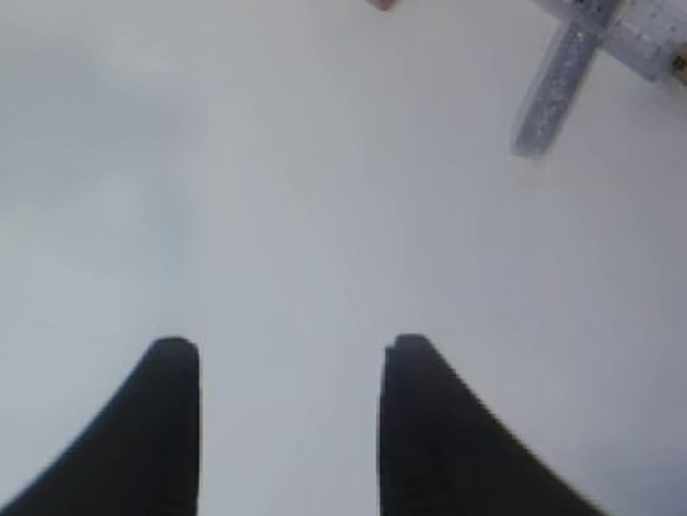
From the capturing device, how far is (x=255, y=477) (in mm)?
395

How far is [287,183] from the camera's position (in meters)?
0.398

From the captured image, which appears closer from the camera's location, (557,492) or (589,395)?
(557,492)

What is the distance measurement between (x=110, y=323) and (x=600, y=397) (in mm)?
209

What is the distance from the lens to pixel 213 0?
39.8 centimetres

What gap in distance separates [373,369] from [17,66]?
20.5 centimetres

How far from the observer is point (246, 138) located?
0.397m

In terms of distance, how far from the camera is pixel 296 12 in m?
0.400

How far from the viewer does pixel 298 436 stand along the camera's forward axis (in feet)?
1.299

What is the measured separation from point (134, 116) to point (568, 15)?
0.643ft

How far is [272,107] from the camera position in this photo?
398 mm

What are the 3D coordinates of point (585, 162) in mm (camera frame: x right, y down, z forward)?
(104, -42, 404)

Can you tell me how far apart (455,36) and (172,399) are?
1.085ft

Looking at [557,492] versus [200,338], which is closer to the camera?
[557,492]

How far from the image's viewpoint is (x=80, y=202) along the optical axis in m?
0.393

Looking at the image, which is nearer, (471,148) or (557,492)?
(557,492)

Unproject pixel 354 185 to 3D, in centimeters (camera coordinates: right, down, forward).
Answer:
(0.5, -3.2, 39.9)

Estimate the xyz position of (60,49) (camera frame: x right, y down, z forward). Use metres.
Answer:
(-0.126, -0.093, 0.394)

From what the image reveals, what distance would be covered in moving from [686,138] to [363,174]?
0.139 meters

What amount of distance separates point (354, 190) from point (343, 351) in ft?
0.225

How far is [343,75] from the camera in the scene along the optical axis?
40.0cm
